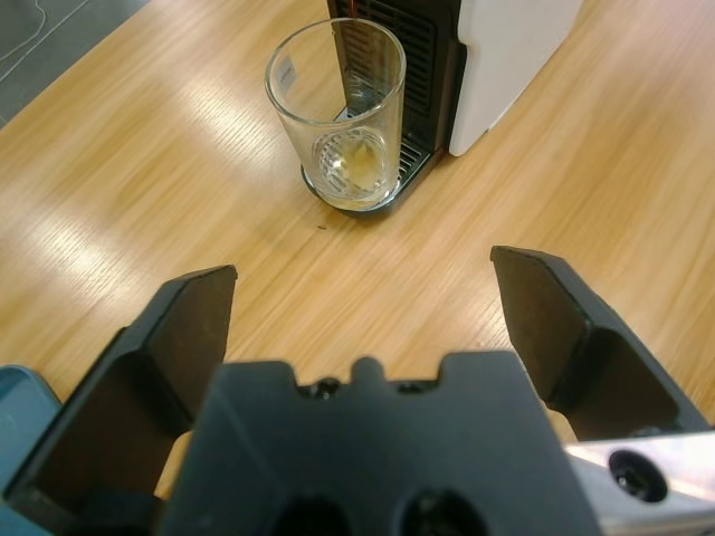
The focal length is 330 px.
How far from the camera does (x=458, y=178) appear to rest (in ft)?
0.874

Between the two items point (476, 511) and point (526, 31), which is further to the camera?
point (526, 31)

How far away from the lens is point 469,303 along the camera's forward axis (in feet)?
0.771

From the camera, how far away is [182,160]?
0.981ft

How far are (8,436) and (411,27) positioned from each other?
0.384m

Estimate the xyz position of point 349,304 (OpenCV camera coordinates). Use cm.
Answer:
(-1.2, 1.1, 24.3)

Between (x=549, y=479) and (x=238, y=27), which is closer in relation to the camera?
(x=549, y=479)

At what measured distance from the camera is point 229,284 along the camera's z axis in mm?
113

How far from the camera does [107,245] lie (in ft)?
0.916

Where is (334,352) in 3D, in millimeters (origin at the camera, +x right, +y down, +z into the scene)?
(-21, 44, 233)

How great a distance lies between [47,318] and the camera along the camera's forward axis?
0.263m

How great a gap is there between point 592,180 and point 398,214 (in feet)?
0.497

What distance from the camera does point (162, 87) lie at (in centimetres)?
33.0

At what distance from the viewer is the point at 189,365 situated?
0.282 feet

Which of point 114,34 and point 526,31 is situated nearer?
point 526,31

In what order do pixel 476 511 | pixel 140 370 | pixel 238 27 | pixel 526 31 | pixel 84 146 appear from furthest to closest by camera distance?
pixel 238 27 → pixel 84 146 → pixel 526 31 → pixel 140 370 → pixel 476 511

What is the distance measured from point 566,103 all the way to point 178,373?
1.123ft

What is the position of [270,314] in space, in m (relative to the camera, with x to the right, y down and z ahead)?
(-0.070, 0.018, 0.247)

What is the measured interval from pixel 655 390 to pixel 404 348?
17.2 cm

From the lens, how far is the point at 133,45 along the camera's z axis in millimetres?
357

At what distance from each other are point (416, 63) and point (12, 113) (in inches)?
88.95

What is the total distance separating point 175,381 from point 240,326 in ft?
0.568

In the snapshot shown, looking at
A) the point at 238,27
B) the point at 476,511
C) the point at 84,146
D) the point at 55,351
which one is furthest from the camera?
the point at 238,27
